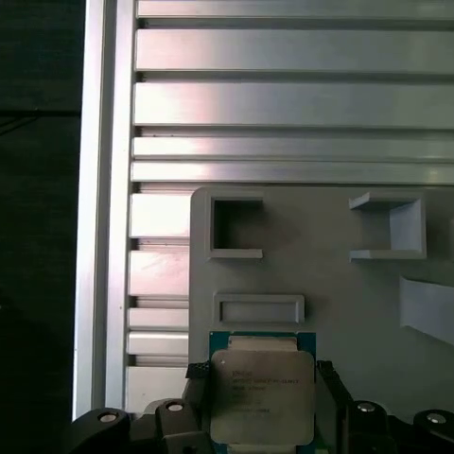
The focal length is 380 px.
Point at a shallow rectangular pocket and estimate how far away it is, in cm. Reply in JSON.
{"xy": [259, 308], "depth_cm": 24.2}
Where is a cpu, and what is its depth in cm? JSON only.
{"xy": [260, 402], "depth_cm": 15.0}
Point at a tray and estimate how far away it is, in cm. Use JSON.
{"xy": [364, 313], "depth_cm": 24.9}
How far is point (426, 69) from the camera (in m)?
0.264
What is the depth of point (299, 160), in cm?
26.4
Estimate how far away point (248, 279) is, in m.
0.251
